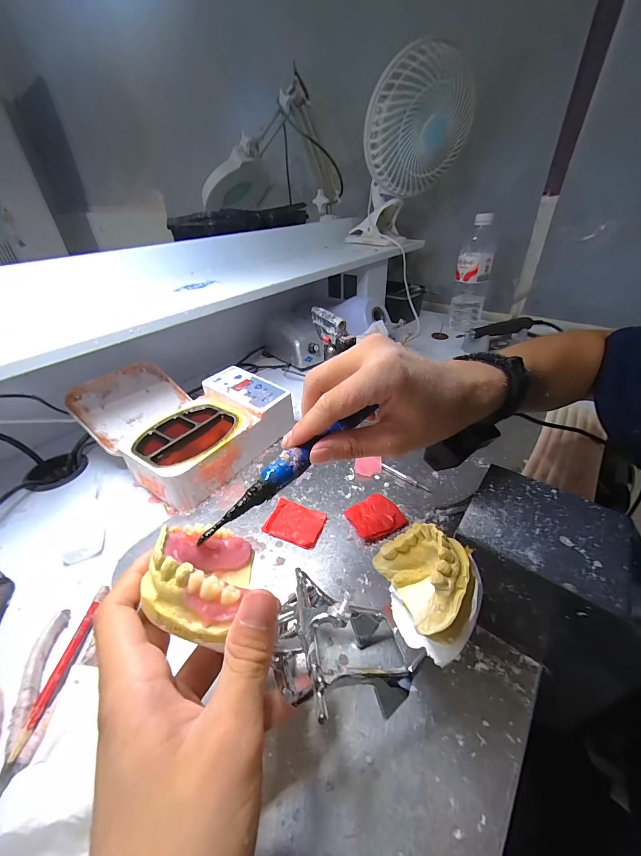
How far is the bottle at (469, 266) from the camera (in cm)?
71.1
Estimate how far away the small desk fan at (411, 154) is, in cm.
66.4
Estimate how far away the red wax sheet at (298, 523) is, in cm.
32.1
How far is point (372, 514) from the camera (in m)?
0.319
